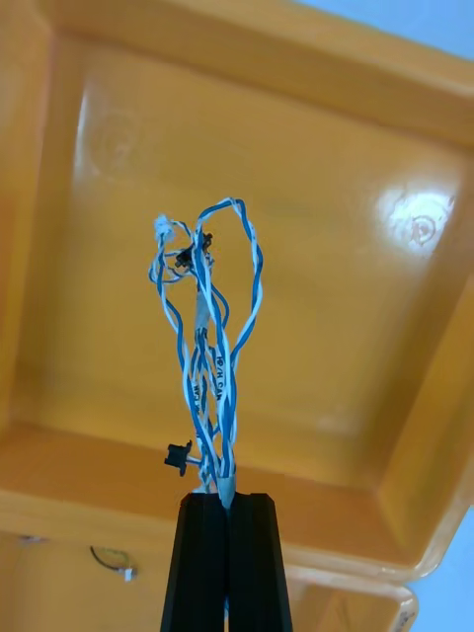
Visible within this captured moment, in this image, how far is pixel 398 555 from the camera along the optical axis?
0.889ft

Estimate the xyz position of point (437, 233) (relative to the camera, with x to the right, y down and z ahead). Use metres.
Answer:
(0.145, -0.057, 0.268)

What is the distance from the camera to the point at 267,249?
0.27m

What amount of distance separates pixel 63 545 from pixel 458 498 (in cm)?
31.0

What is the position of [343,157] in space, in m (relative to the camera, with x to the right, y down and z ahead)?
(0.074, -0.103, 0.252)

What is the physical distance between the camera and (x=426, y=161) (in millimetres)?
255

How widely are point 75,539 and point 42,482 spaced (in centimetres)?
4.3

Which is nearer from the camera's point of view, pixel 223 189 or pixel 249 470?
pixel 223 189

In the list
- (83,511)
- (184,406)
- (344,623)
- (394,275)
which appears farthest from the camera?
(344,623)

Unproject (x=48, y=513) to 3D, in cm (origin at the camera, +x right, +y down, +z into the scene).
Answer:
(-11.4, 12.5, 24.4)

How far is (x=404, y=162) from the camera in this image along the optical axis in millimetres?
254

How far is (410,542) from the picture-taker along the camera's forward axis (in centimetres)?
27.5

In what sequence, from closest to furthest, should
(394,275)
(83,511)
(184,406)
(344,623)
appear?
(83,511) < (394,275) < (184,406) < (344,623)

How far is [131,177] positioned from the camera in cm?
25.1

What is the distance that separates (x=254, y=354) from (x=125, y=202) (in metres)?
0.14

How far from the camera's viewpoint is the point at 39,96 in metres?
0.23

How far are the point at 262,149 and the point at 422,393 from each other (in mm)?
215

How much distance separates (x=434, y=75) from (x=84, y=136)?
0.650ft

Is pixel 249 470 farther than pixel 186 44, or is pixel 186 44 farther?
pixel 249 470

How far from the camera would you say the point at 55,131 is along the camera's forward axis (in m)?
0.24

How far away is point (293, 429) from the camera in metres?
0.30

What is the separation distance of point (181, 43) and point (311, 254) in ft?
0.48

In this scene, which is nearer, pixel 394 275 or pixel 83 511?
pixel 83 511
